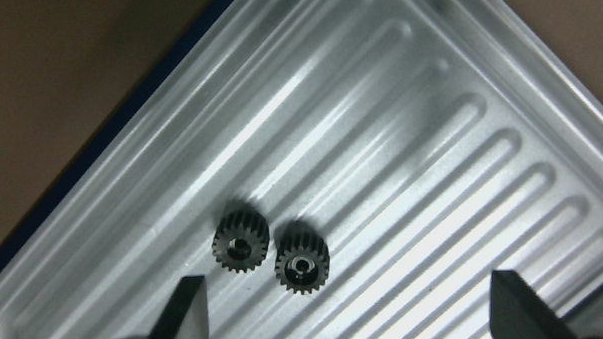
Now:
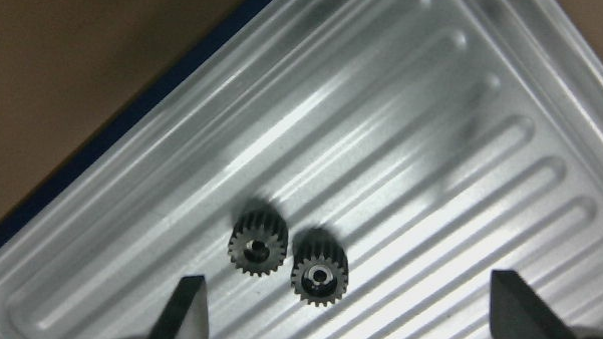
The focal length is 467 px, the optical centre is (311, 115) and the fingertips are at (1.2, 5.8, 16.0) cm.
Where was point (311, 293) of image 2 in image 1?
[296, 283]
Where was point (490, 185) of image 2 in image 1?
[451, 161]
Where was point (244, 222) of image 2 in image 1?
[224, 222]
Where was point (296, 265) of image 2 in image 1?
[278, 257]
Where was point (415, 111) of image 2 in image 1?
[373, 101]
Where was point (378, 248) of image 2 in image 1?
[356, 232]
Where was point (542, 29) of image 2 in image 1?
[480, 11]
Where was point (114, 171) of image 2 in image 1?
[98, 188]
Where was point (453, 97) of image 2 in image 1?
[406, 84]
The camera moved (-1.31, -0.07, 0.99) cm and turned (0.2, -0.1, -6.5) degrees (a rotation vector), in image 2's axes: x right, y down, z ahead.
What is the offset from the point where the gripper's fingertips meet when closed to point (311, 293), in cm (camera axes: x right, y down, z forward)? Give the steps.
Match in image 1: (296, 283)
Lens distortion: small
Corrected for the turn = (296, 283) rotated by (-0.2, 0.1, 6.5) degrees = (278, 282)
Shift in x = 278 - 311 = -33 px
Pixels from centre = 278 - 311 = -33 px
Depth = (focal length * move right - pixels from centre * move ahead) / shift = (467 * (-1.31) - (-33) * 0.99) / (-33) = (-611.77 - (-32.67)) / (-33) = -579.1 / (-33) = 17.5 cm
Right of the camera = (x - centre x) * depth / focal length = (311 - 311) * 17.5 / 467 = 0.0 cm
Down from the camera = (y - centre y) * depth / focal length = (293 - 115) * 17.5 / 467 = 6.7 cm
Offset = (right, down, depth) - fingertips = (0.0, 6.7, 17.5) - (1.2, 5.8, 16.0) = (-1.2, 0.9, 1.5) cm
If I closed now, would that point be between the fingertips? maybe
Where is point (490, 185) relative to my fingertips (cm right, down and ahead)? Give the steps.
Match in image 1: (451, 161)
Lens distortion: small
Corrected for the turn = (451, 161) rotated by (-0.2, 0.1, 6.5) degrees = (446, 178)
Shift in x = 446 - 490 = -44 px
Pixels from centre = 446 - 311 = 135 px
Depth = (focal length * move right - pixels from centre * move ahead) / shift = (467 * (-1.31) - 135 * 0.99) / (-44) = (-611.77 - 133.65) / (-44) = -745.42 / (-44) = 16.9 cm
Right of the camera = (x - centre x) * depth / focal length = (490 - 311) * 16.9 / 467 = 6.5 cm
Down from the camera = (y - centre y) * depth / focal length = (185 - 115) * 16.9 / 467 = 2.5 cm
Offset = (right, down, depth) - fingertips = (6.5, 2.5, 16.9) - (1.2, 5.8, 16.0) = (5.3, -3.3, 0.9) cm
If I closed now, would that point be between the fingertips? no
